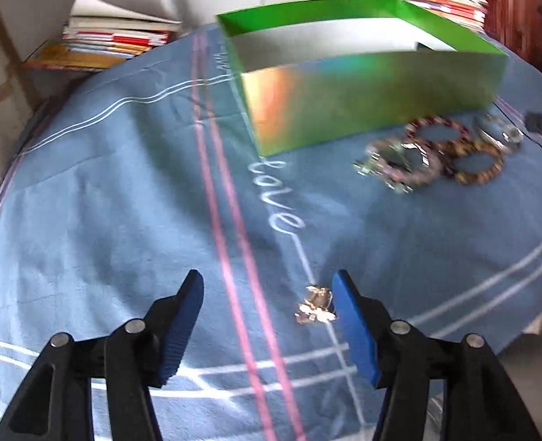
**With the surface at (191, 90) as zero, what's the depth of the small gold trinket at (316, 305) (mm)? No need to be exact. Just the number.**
-145

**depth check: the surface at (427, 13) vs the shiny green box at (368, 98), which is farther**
surface at (427, 13)

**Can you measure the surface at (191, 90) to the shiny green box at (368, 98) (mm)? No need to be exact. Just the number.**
209

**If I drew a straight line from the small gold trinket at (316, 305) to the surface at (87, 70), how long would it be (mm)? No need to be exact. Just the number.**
564

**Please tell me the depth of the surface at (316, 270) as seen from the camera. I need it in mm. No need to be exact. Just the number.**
153

